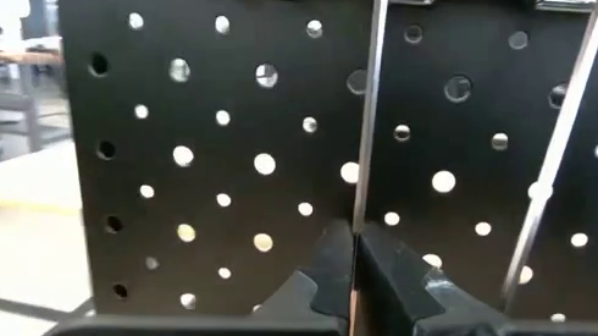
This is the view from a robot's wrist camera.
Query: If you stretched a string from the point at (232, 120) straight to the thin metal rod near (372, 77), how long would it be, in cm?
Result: approx 4.1 cm
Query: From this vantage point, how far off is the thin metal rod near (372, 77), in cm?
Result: Approximately 9.5 cm.
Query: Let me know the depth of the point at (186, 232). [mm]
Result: Roughly 125 mm.
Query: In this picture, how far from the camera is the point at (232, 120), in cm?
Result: Approximately 11.2 cm.
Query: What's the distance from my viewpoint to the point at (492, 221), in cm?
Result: The point at (492, 221) sits about 10.8 cm away.
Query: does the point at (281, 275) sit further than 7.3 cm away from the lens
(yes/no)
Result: yes
